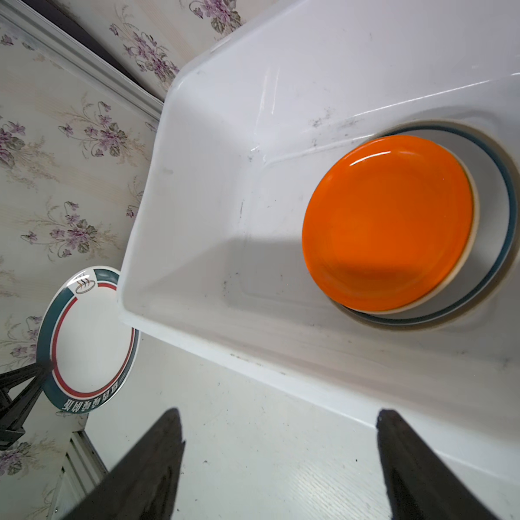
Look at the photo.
Edge to edge, how wide is the orange plate at column 388, row 224 (inches)? Answer in JSON.
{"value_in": 6}
